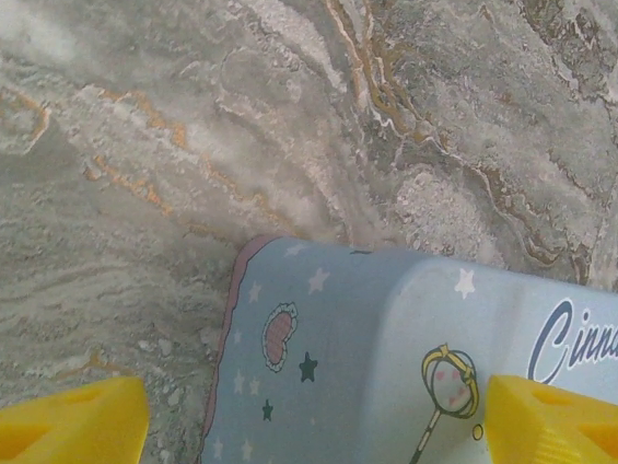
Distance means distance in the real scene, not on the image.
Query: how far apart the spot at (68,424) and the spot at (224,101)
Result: about 9.7cm
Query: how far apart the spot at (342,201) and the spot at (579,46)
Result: about 17.9cm
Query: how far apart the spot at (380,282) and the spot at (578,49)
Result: about 23.1cm
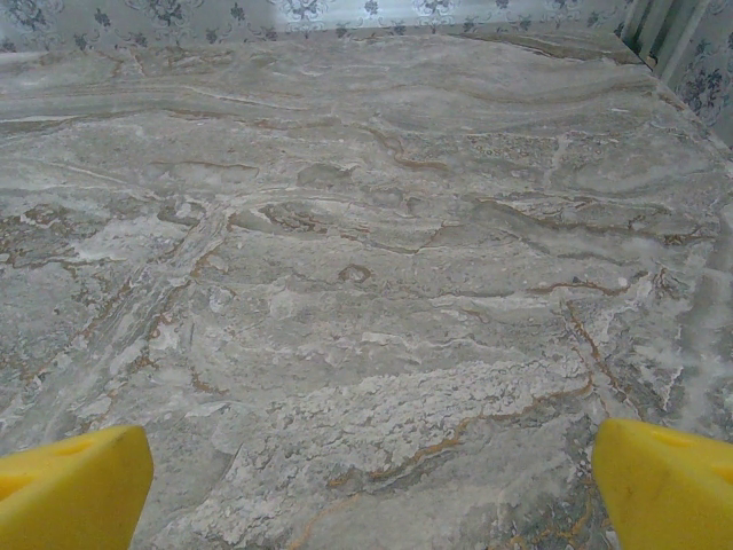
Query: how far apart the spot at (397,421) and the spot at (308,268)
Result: about 8.4cm
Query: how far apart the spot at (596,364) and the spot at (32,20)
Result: about 46.7cm
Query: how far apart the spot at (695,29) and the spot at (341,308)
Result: about 39.9cm
